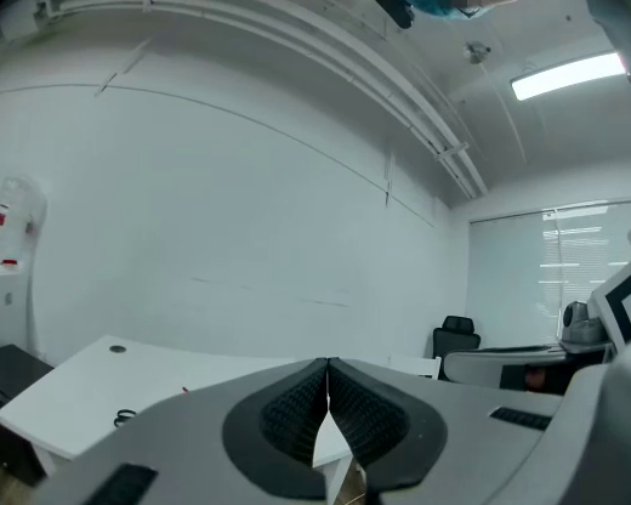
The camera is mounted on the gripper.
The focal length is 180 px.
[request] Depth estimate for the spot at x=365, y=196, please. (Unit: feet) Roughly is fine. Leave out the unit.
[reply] 5
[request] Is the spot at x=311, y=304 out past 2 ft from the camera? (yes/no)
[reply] yes
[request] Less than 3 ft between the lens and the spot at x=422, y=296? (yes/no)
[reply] no
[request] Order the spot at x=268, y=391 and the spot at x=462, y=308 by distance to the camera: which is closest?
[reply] spot at x=268, y=391
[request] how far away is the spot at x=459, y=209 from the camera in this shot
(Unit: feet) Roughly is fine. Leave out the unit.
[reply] 7
